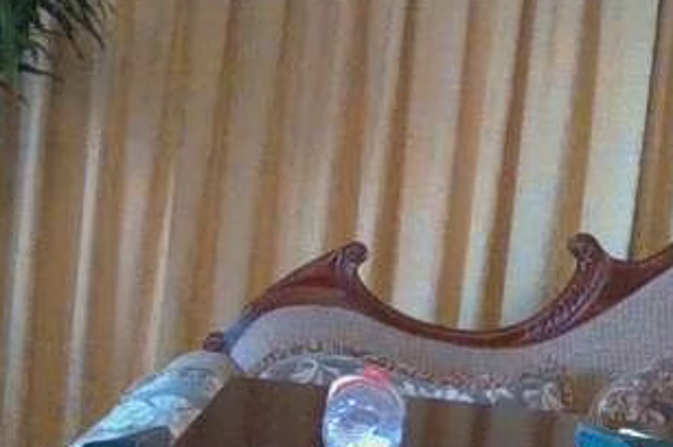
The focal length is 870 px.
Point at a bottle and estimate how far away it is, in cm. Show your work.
Pixel: (364, 408)
Opposite edges: (323, 417), (404, 417)
Size in pixels = 404 − 323 = 81 px
True size ≈ 6.6 cm
Distance = focal length × true size / size in pixels = 870 × 6.6 / 81 = 70.9 cm
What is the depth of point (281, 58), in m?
2.652
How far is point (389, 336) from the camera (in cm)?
209.3
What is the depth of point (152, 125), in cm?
269.0
